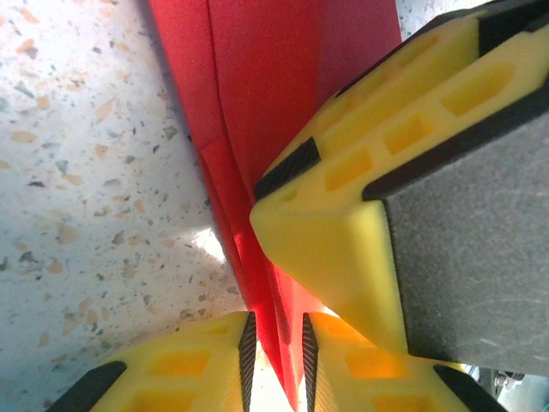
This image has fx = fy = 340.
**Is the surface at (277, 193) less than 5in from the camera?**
Yes.

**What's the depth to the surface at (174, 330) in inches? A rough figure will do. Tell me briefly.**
3in from the camera.

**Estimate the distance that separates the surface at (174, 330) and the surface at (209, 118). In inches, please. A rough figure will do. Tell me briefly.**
Close to 2in.

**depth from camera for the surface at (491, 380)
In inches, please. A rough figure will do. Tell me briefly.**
Around 12in.

